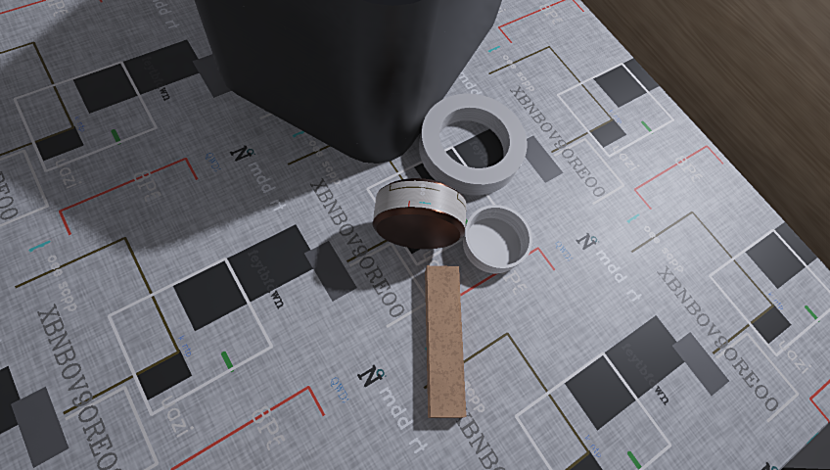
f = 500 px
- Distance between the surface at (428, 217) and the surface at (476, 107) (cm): 18.0
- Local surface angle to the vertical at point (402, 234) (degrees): 0
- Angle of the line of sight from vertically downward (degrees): 24
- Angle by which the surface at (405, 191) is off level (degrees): 24
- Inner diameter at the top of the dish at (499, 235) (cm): 6.1
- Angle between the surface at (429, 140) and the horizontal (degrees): 1
